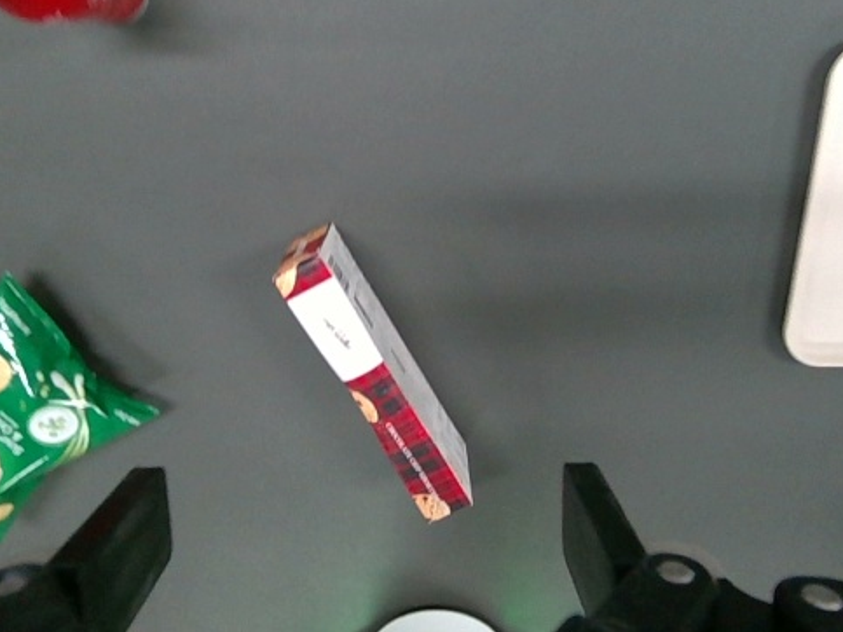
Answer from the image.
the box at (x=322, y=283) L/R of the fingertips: left
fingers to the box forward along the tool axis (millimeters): 310
